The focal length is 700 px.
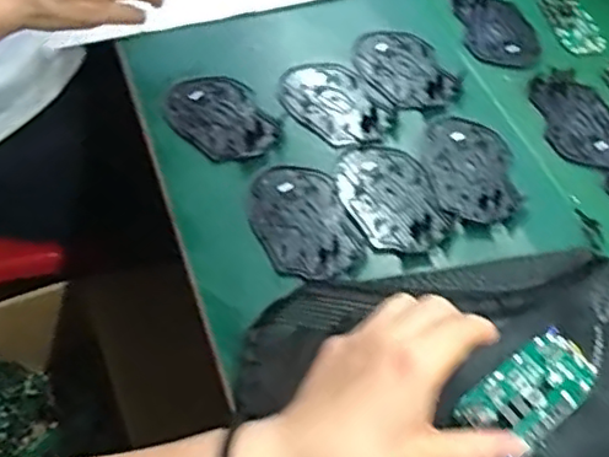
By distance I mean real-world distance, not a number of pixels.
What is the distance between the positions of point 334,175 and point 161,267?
0.412 metres

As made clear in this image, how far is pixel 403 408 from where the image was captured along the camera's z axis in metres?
0.346

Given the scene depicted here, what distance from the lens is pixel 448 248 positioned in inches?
21.22

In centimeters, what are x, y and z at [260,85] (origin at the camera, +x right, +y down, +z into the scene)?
(-3.9, -13.0, 64.1)

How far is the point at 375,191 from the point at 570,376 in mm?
218

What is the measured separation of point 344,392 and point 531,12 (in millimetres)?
499

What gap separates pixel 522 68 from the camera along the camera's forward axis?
0.648 m

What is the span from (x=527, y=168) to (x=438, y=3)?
235mm

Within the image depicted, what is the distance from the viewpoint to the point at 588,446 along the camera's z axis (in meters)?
0.409

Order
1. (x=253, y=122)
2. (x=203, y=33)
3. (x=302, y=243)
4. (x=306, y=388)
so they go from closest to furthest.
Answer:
1. (x=306, y=388)
2. (x=302, y=243)
3. (x=253, y=122)
4. (x=203, y=33)

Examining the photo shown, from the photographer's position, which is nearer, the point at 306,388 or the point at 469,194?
the point at 306,388

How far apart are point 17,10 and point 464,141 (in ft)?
1.160

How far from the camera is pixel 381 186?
1.862 ft

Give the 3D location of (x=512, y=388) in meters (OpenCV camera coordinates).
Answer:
(0.125, 0.096, 0.413)

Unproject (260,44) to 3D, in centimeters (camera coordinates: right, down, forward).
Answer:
(-4.1, -17.5, 67.2)

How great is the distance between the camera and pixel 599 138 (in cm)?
59.1

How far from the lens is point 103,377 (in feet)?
3.211

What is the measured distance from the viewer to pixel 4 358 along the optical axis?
3.112 feet

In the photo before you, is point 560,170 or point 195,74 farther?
point 195,74

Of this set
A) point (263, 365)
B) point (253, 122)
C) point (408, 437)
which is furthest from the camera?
point (253, 122)

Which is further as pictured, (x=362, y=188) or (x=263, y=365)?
(x=362, y=188)

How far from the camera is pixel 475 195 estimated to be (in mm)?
552

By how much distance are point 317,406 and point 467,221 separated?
23.8cm
